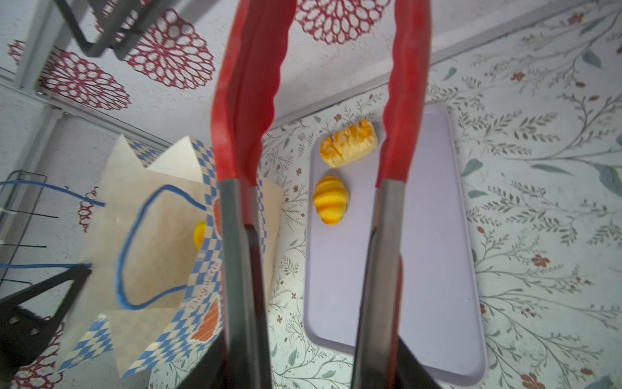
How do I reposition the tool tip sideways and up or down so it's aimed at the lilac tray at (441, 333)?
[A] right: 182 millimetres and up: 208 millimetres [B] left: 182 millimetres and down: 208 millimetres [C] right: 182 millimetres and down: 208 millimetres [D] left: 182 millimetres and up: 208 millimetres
C
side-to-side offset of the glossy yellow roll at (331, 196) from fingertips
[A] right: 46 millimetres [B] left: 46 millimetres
A
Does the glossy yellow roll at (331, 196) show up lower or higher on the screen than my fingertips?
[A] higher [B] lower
A
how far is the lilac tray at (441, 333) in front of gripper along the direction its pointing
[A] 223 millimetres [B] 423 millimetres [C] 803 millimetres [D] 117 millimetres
D
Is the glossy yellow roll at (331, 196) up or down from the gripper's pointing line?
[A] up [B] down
B
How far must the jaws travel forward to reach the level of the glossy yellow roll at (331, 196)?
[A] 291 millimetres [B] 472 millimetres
A
